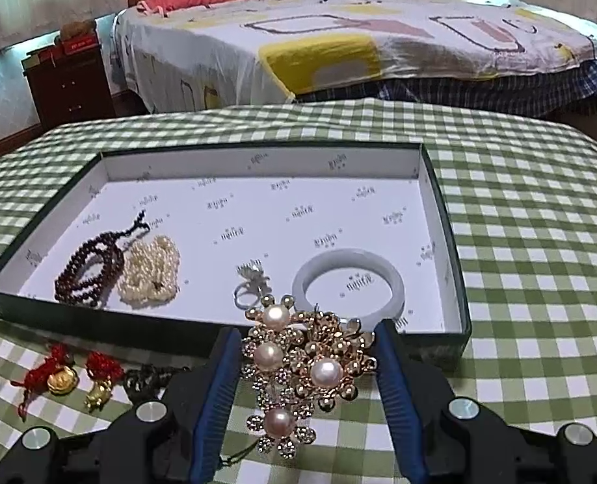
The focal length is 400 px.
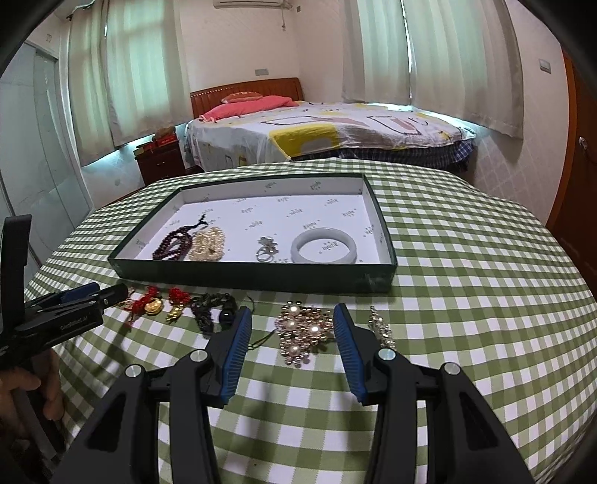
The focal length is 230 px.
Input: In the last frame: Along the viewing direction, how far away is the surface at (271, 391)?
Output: 13.6 cm
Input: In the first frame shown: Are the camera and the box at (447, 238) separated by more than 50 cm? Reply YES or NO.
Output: NO
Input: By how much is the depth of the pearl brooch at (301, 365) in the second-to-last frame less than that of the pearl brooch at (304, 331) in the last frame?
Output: 4.5 cm
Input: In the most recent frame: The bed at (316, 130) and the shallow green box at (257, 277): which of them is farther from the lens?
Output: the bed
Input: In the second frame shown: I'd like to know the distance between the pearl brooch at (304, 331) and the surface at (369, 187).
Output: 21.5 cm
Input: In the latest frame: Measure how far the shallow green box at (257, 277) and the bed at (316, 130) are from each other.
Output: 55.3 cm
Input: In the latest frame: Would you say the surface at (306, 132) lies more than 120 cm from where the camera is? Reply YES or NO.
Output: NO
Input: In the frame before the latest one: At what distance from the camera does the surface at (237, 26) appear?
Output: 76.3 cm
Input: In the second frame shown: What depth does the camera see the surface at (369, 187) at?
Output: 28.5 cm
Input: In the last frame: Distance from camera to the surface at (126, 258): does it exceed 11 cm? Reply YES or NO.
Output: YES
